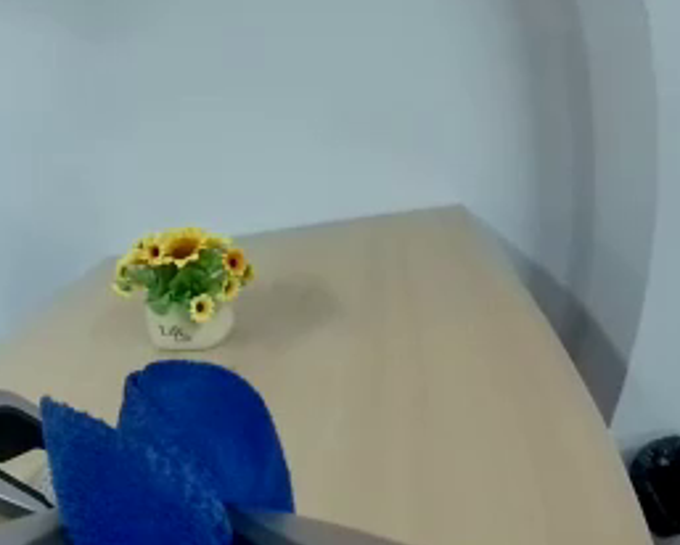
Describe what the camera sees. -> A small pot of yellow artificial-looking flowers sits on a light wood-look table against a pale wall, with fuzzy blue gripper pads in the foreground.
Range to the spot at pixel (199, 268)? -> 0.486 meters
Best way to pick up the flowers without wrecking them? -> Grip the pot, not the blooms.
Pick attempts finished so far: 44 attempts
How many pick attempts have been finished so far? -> 44 pick attempts have been finished so far.
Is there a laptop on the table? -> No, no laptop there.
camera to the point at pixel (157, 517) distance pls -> 0.072 meters
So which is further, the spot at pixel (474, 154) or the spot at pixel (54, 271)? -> the spot at pixel (54, 271)
